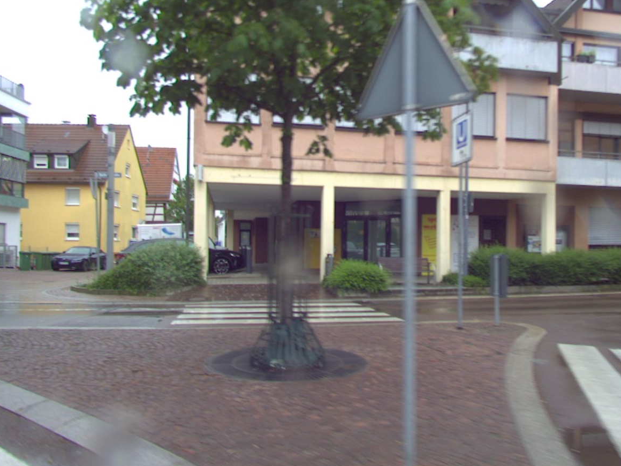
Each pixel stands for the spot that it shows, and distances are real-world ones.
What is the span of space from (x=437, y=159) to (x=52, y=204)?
36026 millimetres

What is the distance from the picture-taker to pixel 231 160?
53.9 ft

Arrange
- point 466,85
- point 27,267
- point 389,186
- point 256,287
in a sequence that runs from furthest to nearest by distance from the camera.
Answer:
point 27,267
point 389,186
point 256,287
point 466,85

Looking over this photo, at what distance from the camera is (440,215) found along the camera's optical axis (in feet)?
57.6

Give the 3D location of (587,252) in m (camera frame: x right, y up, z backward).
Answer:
(9.35, -0.63, -17.43)

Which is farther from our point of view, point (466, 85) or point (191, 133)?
point (191, 133)

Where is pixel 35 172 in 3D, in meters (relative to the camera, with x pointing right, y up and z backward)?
(-22.01, 4.72, -44.46)

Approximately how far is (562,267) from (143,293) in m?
12.8

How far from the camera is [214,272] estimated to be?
19.9 meters

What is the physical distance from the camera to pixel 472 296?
15.2 metres

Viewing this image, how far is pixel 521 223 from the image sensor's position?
68.7 feet

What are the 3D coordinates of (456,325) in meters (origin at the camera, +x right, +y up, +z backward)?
(2.52, -1.54, -9.00)

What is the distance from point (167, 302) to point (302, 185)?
5431 millimetres

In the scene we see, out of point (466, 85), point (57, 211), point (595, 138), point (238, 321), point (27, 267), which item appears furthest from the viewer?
point (57, 211)

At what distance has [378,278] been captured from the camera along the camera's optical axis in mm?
14712

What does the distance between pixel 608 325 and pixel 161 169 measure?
57240 mm

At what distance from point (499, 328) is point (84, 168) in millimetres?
42140

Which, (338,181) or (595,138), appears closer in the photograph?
(338,181)

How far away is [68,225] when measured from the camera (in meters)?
43.8

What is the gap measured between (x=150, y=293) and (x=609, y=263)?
48.1 feet

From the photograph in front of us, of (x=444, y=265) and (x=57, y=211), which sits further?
(x=57, y=211)

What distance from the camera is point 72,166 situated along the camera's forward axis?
44506 mm

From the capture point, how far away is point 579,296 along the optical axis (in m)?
15.6
